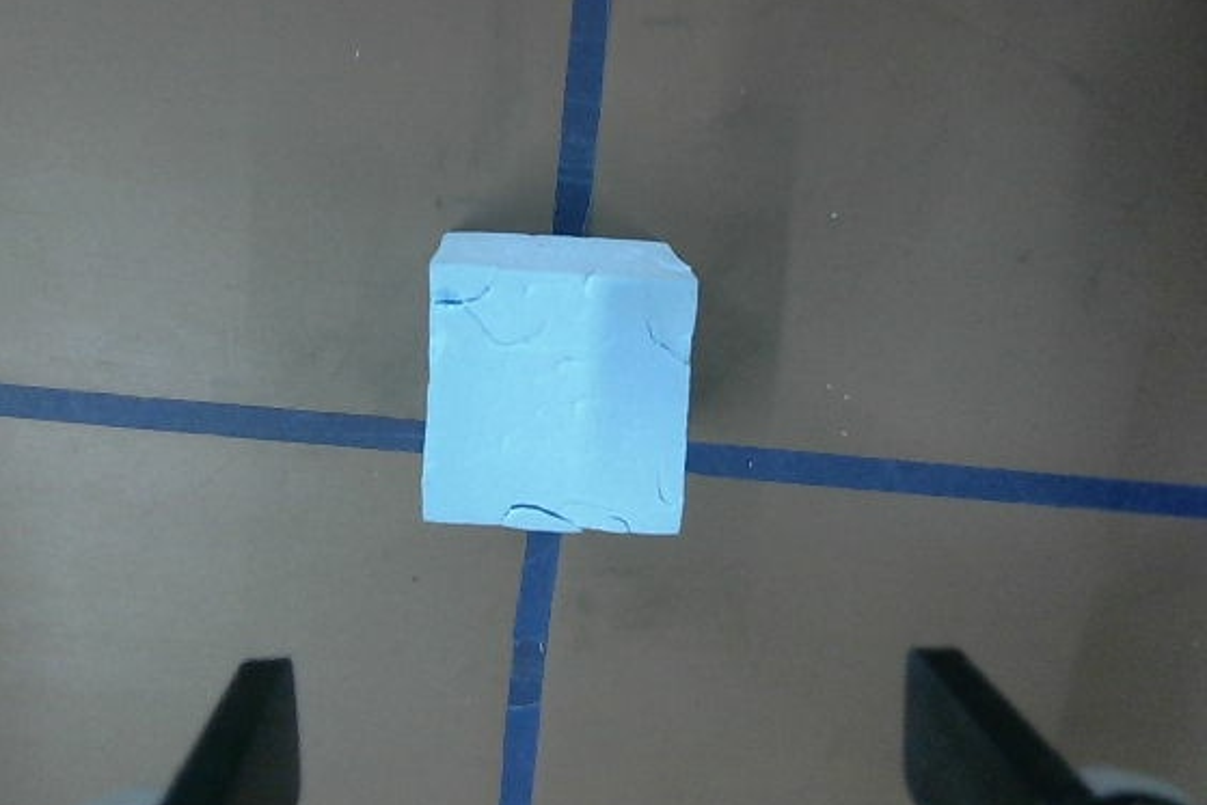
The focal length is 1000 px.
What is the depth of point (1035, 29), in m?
0.272
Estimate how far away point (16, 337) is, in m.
0.293
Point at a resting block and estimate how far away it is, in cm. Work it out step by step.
Location: (562, 335)
Edges: (431, 378), (688, 390)
Apparent span = sqrt((688 - 431)^2 + (390 - 378)^2) = 257 px
True span ≈ 5.9 cm
Depth = focal length * true span / apparent span = 1000 * 5.9 / 257 = 23.0 cm
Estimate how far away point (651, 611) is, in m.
0.306
